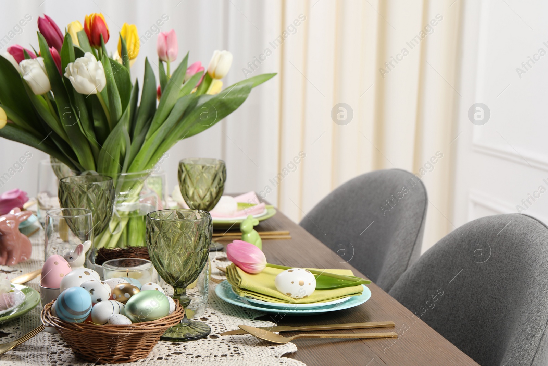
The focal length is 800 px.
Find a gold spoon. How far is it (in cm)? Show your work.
Position in the image: (312, 335)
Edges: (238, 325), (397, 336)
Size in the image = √((397 - 238)² + (336 - 325)²) = 159 px
Physical size ≈ 19.9 cm
Depth = focal length × physical size / size in the image = 800 × 19.9 / 159 = 100.1 cm
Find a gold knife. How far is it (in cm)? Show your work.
Position in the image: (315, 328)
Edges: (220, 334), (392, 323)
Size in the image = √((392 - 220)² + (334 - 323)²) = 172 px
Physical size ≈ 22.4 cm
Depth = focal length × physical size / size in the image = 800 × 22.4 / 172 = 104.2 cm
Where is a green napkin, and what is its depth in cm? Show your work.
Position in the image: (272, 293)
Edges: (228, 281), (361, 292)
Size in the image = √((361 - 228)² + (292 - 281)²) = 133 px
Physical size ≈ 18.4 cm
Depth = focal length × physical size / size in the image = 800 × 18.4 / 133 = 110.7 cm
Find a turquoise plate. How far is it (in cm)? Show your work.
Position in the image: (288, 310)
Edges: (217, 295), (366, 300)
Size in the image = √((366 - 217)² + (300 - 295)²) = 149 px
Physical size ≈ 20.5 cm
Depth = focal length × physical size / size in the image = 800 × 20.5 / 149 = 110.1 cm
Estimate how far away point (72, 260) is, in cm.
105.6
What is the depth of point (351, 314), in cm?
108.7
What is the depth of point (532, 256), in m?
1.12
